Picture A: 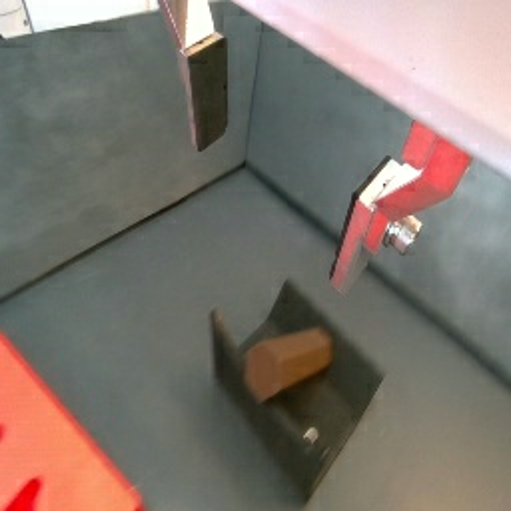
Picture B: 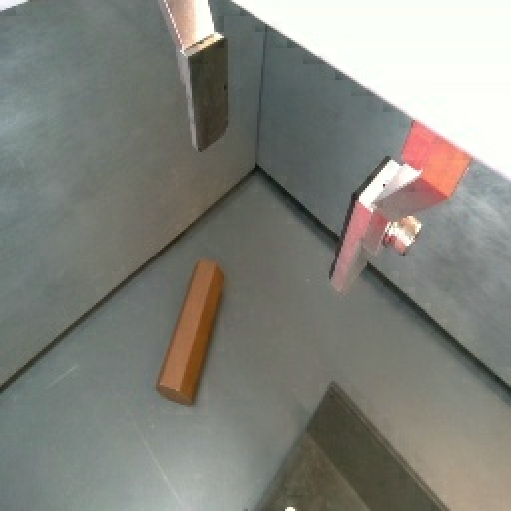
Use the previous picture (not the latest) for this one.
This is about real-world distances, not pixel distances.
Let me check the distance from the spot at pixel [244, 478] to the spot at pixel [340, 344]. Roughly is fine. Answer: 126 mm
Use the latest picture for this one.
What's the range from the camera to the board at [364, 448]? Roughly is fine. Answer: 234 mm
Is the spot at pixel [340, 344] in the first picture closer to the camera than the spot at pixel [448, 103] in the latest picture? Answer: No
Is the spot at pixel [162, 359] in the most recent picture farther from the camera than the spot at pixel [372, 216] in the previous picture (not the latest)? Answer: Yes
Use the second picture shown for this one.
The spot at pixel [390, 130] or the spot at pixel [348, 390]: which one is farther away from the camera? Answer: The spot at pixel [390, 130]
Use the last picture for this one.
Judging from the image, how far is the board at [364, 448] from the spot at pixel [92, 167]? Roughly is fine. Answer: 307 mm
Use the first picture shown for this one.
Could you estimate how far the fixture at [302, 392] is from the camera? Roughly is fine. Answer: 299 mm
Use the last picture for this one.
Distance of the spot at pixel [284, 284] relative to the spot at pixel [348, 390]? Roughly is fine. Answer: 101 mm
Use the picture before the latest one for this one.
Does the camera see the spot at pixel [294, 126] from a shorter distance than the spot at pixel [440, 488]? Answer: No
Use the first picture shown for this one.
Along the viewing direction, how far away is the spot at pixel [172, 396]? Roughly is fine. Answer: 299 mm
